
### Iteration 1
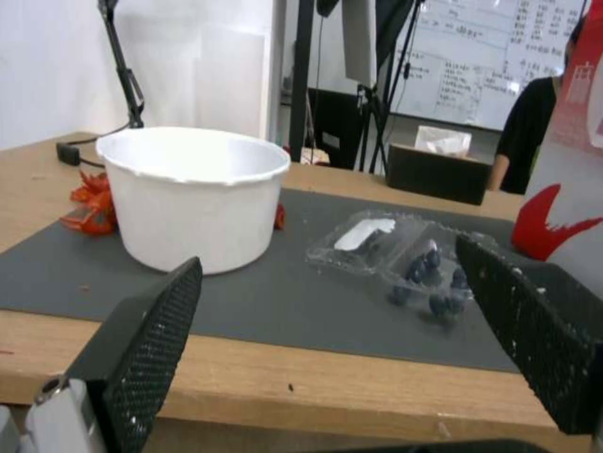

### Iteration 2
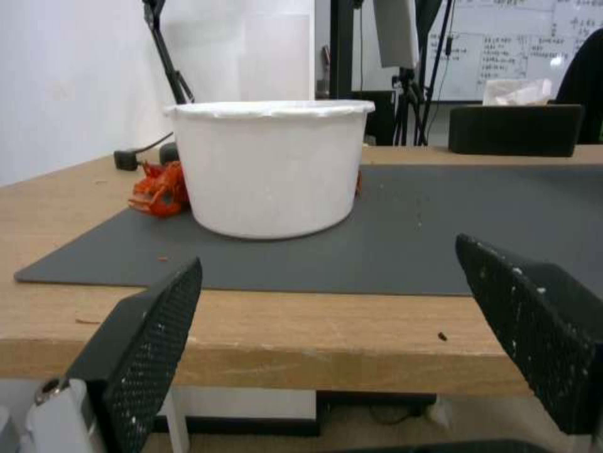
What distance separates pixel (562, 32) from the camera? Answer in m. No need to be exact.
2.3m.
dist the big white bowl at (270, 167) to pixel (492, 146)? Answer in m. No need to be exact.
0.6m.
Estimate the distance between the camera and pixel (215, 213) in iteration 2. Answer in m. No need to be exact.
0.3m.
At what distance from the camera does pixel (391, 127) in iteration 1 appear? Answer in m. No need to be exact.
2.7m.
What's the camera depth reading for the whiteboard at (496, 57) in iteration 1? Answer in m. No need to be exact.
2.4m.
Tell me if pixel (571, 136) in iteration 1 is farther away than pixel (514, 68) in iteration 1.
No.
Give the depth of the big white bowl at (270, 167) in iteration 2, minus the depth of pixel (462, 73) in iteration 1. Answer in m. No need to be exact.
-2.2m.
